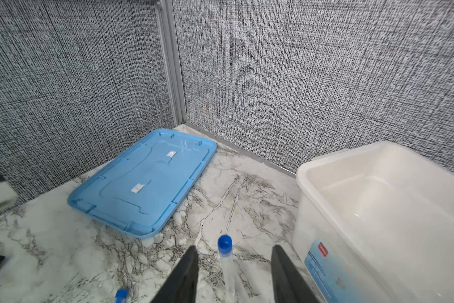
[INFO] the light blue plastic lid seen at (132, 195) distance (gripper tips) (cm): 41.3
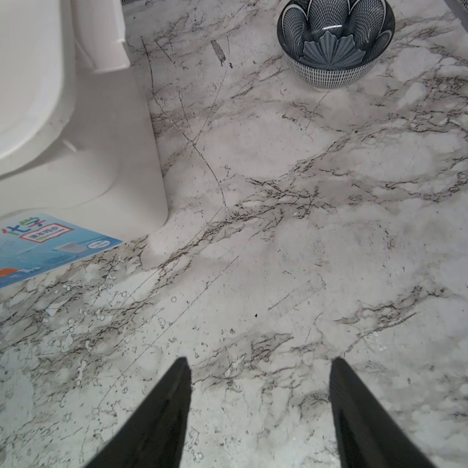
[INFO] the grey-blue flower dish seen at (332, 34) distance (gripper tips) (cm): 34.2
